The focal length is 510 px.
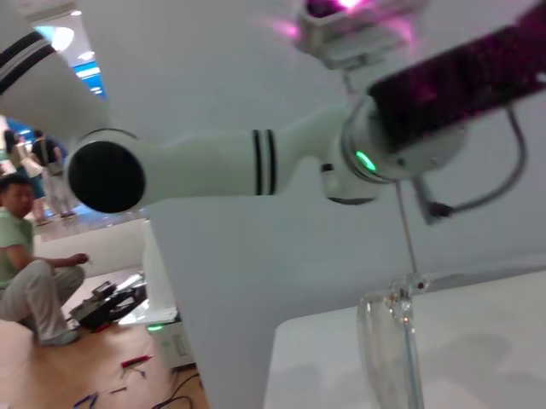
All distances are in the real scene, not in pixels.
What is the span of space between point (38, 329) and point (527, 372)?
3156mm

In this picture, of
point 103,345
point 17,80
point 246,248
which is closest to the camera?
point 17,80

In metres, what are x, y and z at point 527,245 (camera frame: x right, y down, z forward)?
(0.380, 0.061, 0.796)

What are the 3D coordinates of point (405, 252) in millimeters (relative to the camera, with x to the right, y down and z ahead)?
(199, 73, 811)

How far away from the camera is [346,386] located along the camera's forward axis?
23.26 inches

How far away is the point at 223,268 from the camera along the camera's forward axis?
2.756 feet

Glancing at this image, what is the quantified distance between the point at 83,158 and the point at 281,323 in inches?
20.14

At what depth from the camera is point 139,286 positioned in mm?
3447

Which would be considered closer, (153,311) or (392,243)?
(392,243)

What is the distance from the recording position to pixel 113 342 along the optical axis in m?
2.91

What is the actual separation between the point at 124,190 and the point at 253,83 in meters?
0.38

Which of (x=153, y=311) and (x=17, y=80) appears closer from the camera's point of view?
(x=17, y=80)

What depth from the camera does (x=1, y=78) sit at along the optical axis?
1.364 feet

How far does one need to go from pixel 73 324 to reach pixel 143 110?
2.91m

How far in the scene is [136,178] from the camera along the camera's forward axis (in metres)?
0.44

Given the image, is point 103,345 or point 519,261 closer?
point 519,261

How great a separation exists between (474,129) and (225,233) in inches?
16.00

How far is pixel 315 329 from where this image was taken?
746 millimetres

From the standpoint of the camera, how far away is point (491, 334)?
63.4 cm

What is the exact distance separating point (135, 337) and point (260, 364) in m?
2.22

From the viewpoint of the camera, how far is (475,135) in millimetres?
758

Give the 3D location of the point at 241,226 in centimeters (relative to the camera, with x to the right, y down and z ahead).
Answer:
(-6.0, 3.2, 81.9)

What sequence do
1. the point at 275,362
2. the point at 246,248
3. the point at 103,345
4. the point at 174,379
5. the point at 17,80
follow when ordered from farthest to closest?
the point at 103,345 > the point at 174,379 > the point at 246,248 > the point at 275,362 > the point at 17,80
